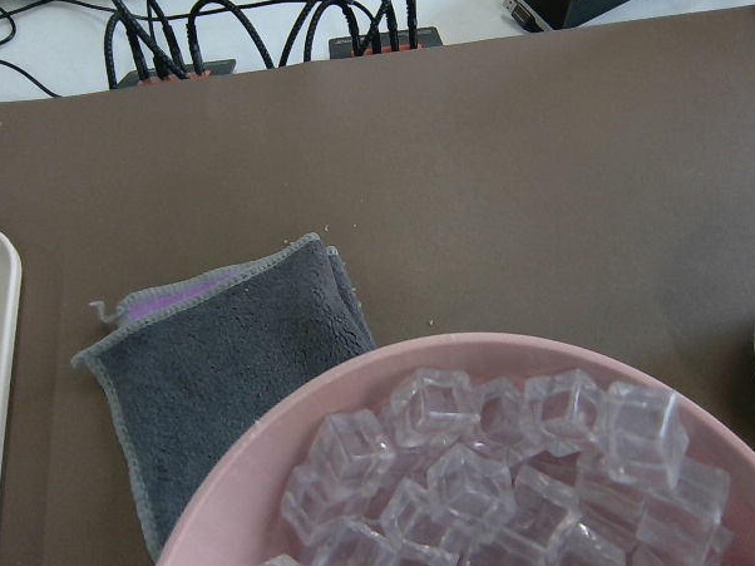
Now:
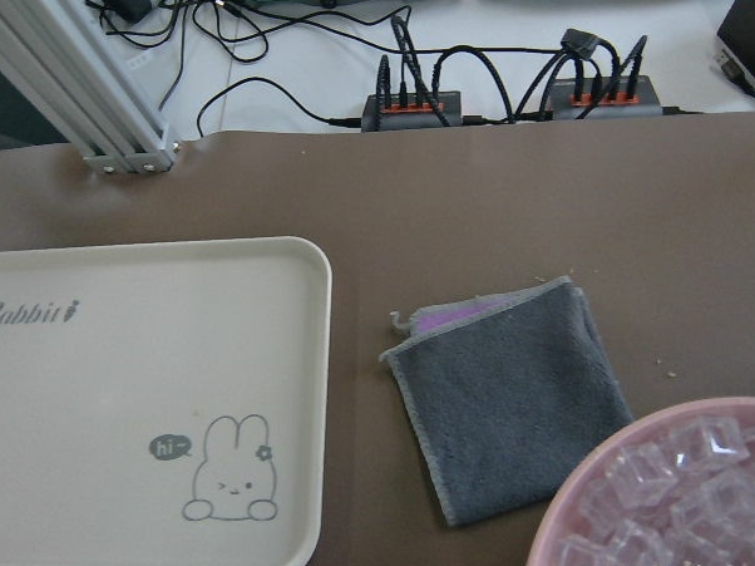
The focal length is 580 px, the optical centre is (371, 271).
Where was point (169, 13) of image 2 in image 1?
out of view
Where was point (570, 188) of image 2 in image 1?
[331, 134]
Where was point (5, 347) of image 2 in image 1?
out of view
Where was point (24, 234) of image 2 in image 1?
out of view
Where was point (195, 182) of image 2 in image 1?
out of view
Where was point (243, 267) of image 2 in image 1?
out of view
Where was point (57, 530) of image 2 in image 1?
out of view
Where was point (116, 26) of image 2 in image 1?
out of view
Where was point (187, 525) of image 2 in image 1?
out of view
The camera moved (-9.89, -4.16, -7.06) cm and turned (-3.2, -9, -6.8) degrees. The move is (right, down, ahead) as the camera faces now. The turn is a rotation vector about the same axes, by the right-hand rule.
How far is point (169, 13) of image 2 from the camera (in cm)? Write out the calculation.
Same point in image 1: out of view, so can't triangulate
Estimated depth: about 66.5 cm
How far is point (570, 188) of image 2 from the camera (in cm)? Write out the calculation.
Same point in image 1: (331, 134)
Lens distortion: small
Without the rotation = (331, 134) rotated by (3.2, 9, 6.8) degrees = (441, 100)
Shift in x = 441 - 570 = -129 px
Pixels from centre = 441 - 371 = 70 px
Depth = (focal length * move right - pixels from centre * move ahead) / shift = (580 * (-9.89) - 70 * (-7.06)) / (-129) = (-5736.2 - (-494.2)) / (-129) = -5242 / (-129) = 40.6 cm
